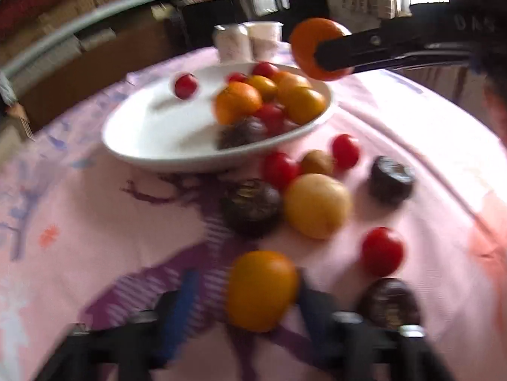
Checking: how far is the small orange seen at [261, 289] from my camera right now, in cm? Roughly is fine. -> The depth is 9 cm.
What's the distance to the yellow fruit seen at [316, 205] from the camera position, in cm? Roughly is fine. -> Roughly 13 cm from the viewpoint.
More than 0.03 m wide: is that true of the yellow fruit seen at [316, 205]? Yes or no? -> yes
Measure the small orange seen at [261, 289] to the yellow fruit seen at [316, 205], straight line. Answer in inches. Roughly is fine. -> My estimate is 2 in.
